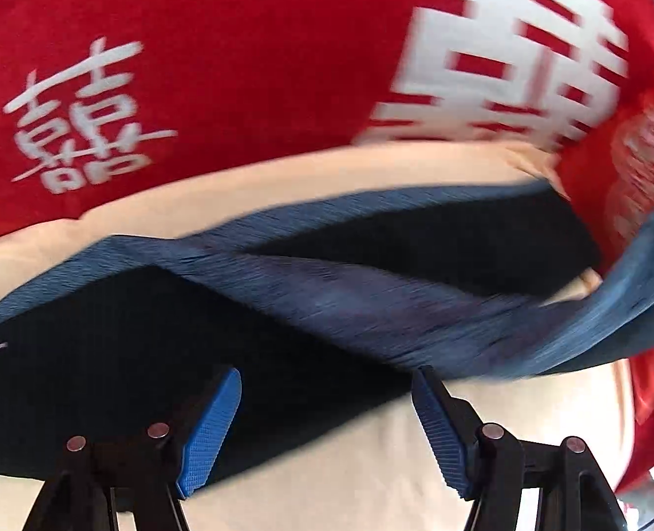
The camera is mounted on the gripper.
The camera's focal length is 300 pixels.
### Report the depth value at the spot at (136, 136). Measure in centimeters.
Around 21.5 cm.

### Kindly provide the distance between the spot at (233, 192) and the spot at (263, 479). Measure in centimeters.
Around 25.4 cm.

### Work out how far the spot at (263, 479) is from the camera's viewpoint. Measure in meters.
Around 0.188 m.

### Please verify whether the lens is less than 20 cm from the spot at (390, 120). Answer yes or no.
No.

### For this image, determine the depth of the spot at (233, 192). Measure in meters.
Around 0.276 m.

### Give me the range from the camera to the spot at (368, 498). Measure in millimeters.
Around 190 mm.

